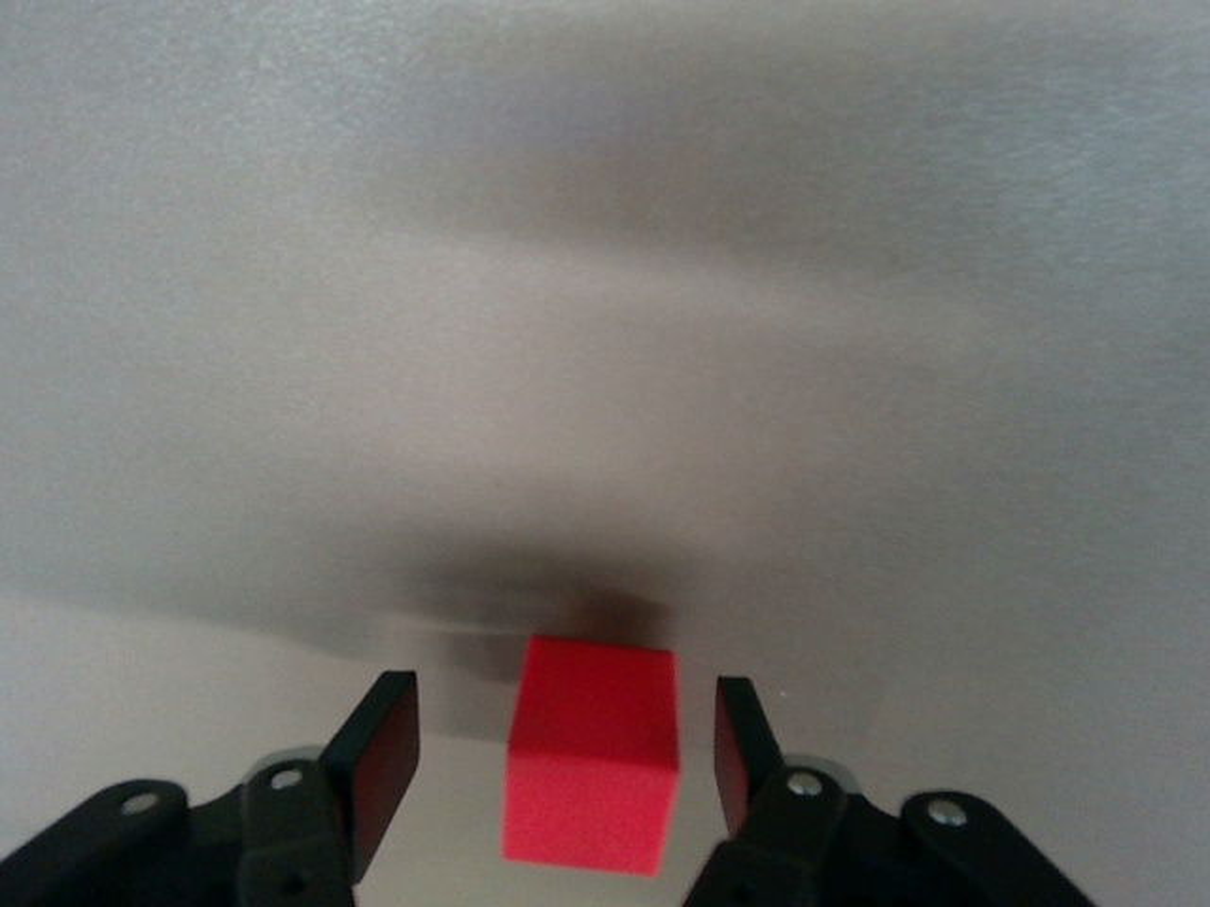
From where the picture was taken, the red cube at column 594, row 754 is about 14.0 centimetres away.
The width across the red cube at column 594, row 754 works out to 3.3 centimetres.
